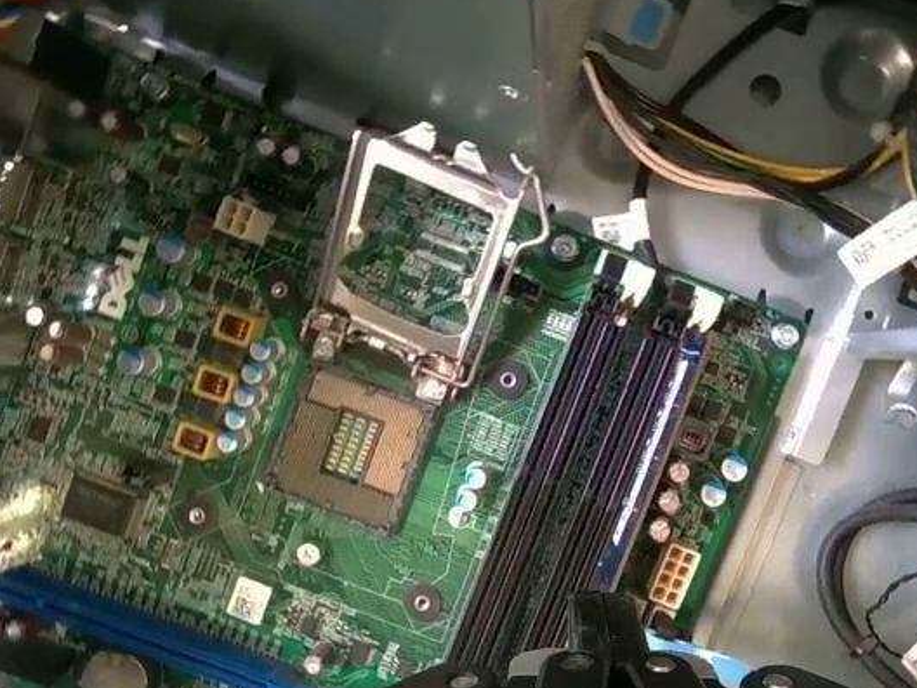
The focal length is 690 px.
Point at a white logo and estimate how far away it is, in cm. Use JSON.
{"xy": [131, 251], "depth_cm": 20.9}
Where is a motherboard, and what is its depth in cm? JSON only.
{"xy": [339, 410], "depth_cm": 20.9}
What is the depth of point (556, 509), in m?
0.21
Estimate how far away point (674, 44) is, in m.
0.21
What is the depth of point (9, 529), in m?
0.21
